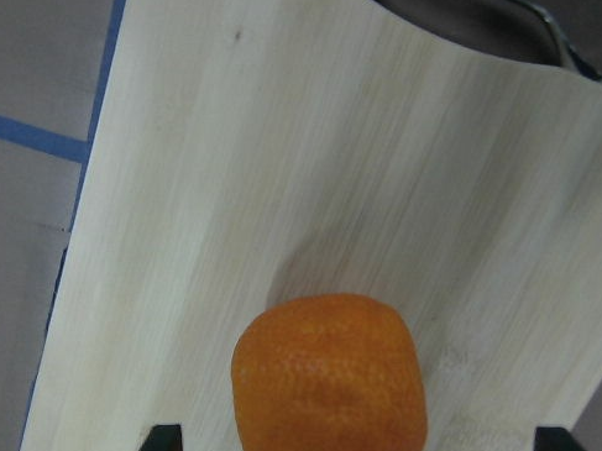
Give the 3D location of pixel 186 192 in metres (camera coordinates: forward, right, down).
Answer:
(0.238, -0.047, -0.014)

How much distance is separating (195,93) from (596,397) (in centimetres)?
23.0

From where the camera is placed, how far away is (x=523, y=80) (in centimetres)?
22.0

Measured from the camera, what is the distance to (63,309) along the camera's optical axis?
257 mm

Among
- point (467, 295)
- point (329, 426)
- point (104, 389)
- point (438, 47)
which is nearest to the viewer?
point (329, 426)

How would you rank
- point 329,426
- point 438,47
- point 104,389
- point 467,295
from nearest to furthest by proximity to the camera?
point 329,426, point 438,47, point 467,295, point 104,389

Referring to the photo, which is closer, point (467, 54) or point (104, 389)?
point (467, 54)

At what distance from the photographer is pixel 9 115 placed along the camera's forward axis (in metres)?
0.241

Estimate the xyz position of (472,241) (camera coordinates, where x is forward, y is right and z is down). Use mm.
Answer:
(238, 71, 7)

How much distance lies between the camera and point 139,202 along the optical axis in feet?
0.789

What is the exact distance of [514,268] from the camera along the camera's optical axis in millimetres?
240

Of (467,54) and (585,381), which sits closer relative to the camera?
(467,54)

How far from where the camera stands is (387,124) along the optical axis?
8.90 inches

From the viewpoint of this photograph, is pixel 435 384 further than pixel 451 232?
Yes

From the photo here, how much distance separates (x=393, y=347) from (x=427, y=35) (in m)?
0.117

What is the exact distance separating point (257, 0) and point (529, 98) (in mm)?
110

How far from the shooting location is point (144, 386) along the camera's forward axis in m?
0.267

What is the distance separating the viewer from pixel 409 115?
0.738ft

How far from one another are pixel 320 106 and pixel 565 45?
0.318 feet

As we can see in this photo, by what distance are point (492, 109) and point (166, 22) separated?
0.129 m

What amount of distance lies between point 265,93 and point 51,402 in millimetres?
179

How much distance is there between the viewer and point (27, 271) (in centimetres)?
26.3

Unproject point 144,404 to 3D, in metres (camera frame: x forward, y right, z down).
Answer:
(0.270, -0.074, 0.085)
